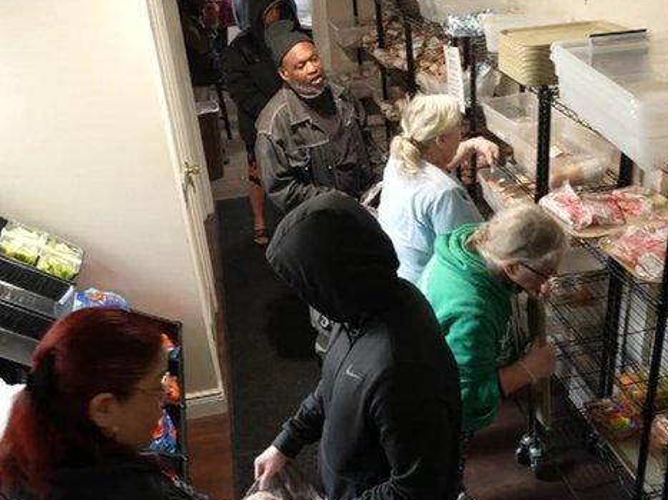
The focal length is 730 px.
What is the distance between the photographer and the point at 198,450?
10.6ft

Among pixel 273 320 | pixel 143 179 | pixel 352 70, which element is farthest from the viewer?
pixel 352 70

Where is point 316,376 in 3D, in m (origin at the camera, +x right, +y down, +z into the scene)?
(-0.08, 0.63, 3.63)

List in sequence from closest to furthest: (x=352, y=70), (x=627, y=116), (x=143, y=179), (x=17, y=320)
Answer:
(x=627, y=116)
(x=17, y=320)
(x=143, y=179)
(x=352, y=70)

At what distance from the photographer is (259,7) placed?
4.53 meters

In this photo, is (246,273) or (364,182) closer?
(364,182)

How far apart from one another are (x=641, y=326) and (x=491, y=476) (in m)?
0.86

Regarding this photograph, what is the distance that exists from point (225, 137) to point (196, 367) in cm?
427

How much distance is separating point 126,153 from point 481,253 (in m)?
1.51

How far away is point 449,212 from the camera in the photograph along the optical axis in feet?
7.91

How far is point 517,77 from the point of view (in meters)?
2.44

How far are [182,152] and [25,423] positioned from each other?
8.50 ft

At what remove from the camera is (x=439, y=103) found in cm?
249

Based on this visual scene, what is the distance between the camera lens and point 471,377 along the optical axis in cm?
195

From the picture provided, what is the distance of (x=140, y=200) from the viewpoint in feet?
9.44

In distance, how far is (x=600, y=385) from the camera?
2842 millimetres

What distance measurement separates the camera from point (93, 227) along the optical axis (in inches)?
114

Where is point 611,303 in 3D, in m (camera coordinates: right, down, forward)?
(1.01, 0.20, 2.59)

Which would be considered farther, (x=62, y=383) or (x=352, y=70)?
(x=352, y=70)

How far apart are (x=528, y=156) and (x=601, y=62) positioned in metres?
0.59

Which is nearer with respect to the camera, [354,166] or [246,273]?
[354,166]

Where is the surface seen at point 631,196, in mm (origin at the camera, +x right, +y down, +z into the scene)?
(951, -171, 2269)

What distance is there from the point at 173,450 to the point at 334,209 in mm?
1177
